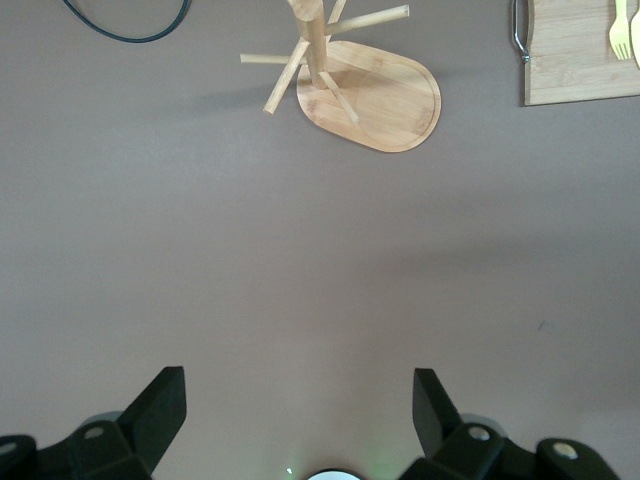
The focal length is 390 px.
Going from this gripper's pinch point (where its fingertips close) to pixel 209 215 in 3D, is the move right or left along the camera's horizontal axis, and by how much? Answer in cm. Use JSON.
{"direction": "left", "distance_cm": 17.4}

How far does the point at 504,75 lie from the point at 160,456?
2.110 feet

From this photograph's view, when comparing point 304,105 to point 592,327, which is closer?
point 304,105

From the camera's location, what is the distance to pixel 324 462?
2.339 feet

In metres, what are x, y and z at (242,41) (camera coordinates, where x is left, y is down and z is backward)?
(0.121, -0.304, -0.577)

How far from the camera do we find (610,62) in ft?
1.82

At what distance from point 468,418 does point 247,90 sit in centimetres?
67.1

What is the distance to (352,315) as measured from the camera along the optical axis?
2.154 feet

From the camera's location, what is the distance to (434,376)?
14.2 centimetres

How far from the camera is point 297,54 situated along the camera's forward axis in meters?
0.35

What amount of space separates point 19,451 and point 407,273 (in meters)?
0.58

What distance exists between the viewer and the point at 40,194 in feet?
2.06

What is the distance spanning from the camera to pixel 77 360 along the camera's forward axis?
2.244 ft

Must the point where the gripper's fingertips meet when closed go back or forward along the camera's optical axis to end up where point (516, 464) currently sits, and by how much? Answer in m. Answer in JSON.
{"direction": "back", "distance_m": 0.065}

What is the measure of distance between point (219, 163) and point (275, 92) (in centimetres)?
29.9

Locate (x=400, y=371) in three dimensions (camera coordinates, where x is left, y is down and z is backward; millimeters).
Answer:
(-135, 222, -674)

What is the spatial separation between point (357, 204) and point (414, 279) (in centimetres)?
15.7

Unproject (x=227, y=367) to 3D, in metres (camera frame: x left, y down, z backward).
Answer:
(0.168, 0.217, -0.680)

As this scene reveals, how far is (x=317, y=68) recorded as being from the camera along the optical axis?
17.99 inches

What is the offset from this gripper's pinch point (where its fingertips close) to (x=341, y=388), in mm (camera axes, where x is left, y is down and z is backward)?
(-43, 192, -519)

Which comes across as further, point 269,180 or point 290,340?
point 290,340

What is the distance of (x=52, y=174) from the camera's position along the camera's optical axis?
0.62 m

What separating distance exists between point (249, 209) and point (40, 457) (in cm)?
53.8

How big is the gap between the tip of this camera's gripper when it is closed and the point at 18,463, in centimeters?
9.5

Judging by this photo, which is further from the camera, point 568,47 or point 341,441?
point 341,441
